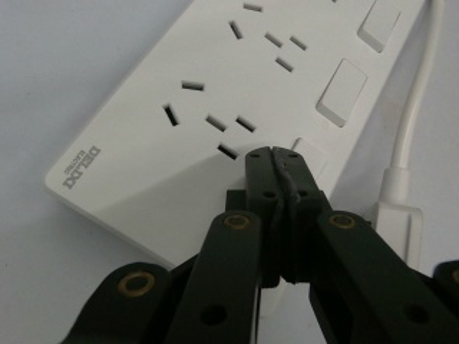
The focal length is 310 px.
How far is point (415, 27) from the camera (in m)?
0.18
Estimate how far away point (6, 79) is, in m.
0.12
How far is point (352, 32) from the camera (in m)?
0.14
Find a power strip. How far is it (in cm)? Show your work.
Pixel: (263, 73)
Edge pixels: (165, 34), (336, 179)
Size in the image = sqrt((336 - 165)^2 + (179 - 34)^2) = 224 px
Actual size: about 8.3 cm
Distance = focal length * actual size / size in the image = 310 * 8.3 / 224 = 11.5 cm
